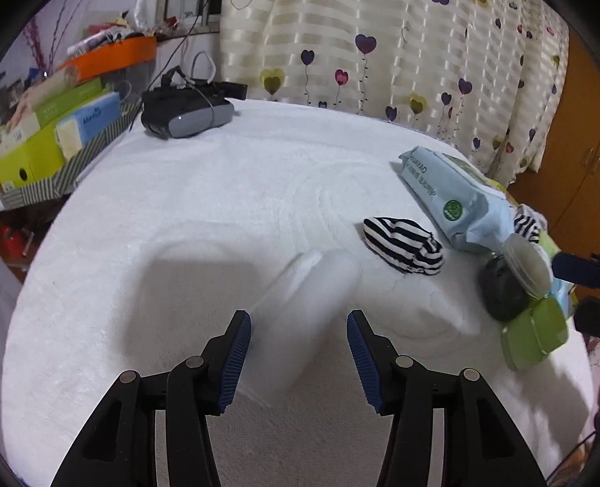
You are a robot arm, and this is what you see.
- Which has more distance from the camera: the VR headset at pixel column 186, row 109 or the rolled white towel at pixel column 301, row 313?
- the VR headset
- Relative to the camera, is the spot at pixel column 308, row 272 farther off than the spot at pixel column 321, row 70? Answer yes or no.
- no
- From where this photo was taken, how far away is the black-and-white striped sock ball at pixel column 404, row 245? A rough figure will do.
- 18 centimeters
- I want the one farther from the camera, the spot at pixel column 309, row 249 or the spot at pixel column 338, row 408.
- the spot at pixel column 309, row 249
